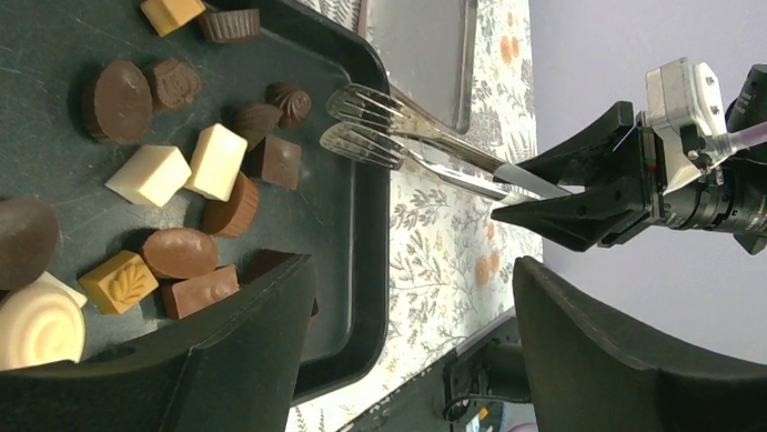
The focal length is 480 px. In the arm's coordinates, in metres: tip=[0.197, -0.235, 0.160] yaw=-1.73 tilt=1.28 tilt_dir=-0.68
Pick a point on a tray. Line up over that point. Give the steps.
Tray: at (41, 27)
Where the gripper would land: (165, 261)
Offset right in the image ~ -0.051 m
Offset up in the image ~ 0.096 m
Image right, in the arm's axes = (cos(yaw), sin(yaw)) = (cos(-1.73), sin(-1.73)) = (-0.159, -0.987)
Image up, in the arm's axes = (-sin(yaw), cos(yaw)) = (0.987, -0.159)
Move = offset right * image right + offset up * image up = -0.051 * (-0.159, -0.987) + 0.096 * (0.987, -0.159) = (0.103, 0.035) m
Goal = tip + move = (0.197, -0.235) + (0.103, 0.035) = (0.300, -0.200) m
Distance to move = sqrt(0.103**2 + 0.035**2) = 0.109 m
Lined up before moving (within 0.02 m)? 0.109 >= 0.02, so no
